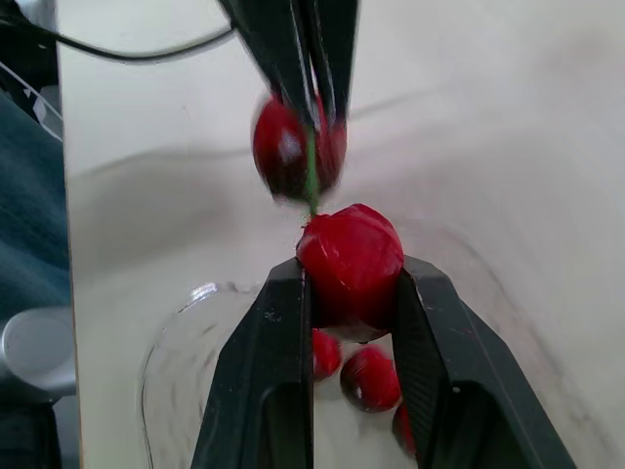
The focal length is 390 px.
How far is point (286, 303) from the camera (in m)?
0.07
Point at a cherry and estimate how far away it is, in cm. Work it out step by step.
Pixel: (369, 383)
Edges: (360, 350), (377, 412)
Apparent size = √((377 - 360)² + (412 - 350)²) = 64 px
Real size ≈ 3.0 cm
Distance from the camera = focal length × real size / apparent size = 390 × 3.0 / 64 = 18.3 cm
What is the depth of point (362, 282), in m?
0.08
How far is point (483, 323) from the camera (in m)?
0.07
